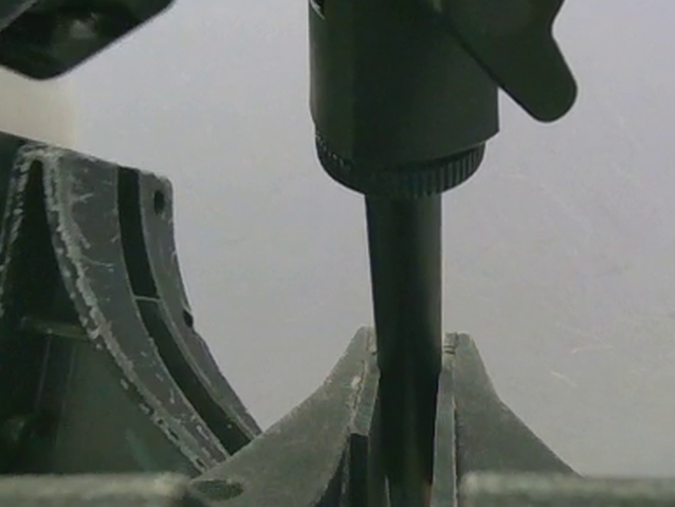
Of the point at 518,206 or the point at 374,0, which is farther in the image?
the point at 518,206

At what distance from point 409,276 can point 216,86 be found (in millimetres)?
426

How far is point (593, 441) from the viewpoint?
62.8cm

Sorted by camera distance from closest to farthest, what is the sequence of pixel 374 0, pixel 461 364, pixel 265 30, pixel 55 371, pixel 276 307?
pixel 374 0, pixel 461 364, pixel 55 371, pixel 265 30, pixel 276 307

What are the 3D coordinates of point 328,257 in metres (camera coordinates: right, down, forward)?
(-0.005, 0.003, 0.562)

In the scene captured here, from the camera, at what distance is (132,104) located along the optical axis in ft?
1.695

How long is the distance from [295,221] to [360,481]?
1.562 feet

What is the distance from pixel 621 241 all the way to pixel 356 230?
199mm

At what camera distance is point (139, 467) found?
176 millimetres

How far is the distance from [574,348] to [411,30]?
539 millimetres

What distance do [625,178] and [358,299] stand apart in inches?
8.52

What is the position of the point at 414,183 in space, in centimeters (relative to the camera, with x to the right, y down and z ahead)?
(1.1, -0.9, 10.2)

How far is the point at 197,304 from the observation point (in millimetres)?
578

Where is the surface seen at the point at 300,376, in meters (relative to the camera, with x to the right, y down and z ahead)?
(-0.027, 0.096, 0.606)

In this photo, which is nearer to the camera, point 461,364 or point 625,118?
point 461,364

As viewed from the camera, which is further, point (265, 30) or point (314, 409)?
point (265, 30)

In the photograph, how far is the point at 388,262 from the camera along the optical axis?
0.359 ft

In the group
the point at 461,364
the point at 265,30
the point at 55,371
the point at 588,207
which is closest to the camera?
the point at 461,364

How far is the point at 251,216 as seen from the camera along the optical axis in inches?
21.64

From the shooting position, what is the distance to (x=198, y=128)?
1.717 feet

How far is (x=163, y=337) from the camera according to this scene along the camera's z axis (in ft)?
0.624

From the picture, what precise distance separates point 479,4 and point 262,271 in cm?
48.8

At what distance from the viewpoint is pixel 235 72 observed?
0.507 m
